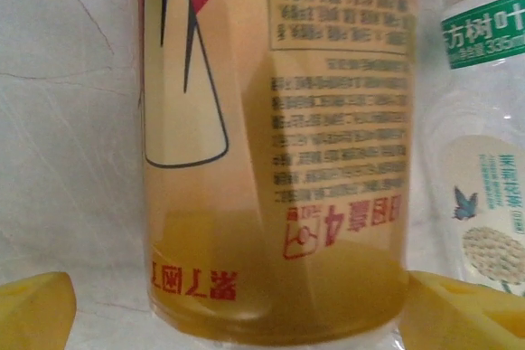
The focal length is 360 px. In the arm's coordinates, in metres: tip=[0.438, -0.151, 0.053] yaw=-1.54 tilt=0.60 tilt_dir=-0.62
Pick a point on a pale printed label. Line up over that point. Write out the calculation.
Pale printed label: pixel (483, 165)
Going straight down, the gripper lands at: (233, 292)
Error right in the image ≈ 0.093 m
Error up in the image ≈ 0.031 m
Image right, in the arm's axes = (cos(yaw), sin(yaw)) = (cos(-1.54), sin(-1.54)) = (0.031, -1.000)
Image up, in the arm's axes = (-sin(yaw), cos(yaw)) = (1.000, 0.031)
Move = error right × image right + error up × image up = 0.093 × (0.031, -1.000) + 0.031 × (1.000, 0.031) = (0.034, -0.092) m
New position = tip + move = (0.438, -0.151) + (0.034, -0.092) = (0.472, -0.243) m
Length of the move = √(0.034² + (-0.092)²) = 0.098 m
Already lined up (within 0.02 m)? 0.098 ≥ 0.02, so no
